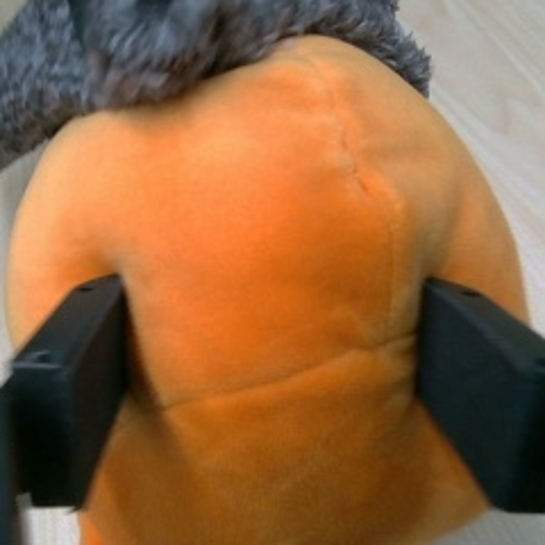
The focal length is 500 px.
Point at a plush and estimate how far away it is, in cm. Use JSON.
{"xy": [271, 187], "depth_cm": 9.2}
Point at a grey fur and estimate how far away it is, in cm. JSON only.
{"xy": [37, 80], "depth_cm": 11.9}
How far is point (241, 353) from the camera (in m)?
0.09
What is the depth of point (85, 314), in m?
0.08
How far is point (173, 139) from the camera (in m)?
0.10
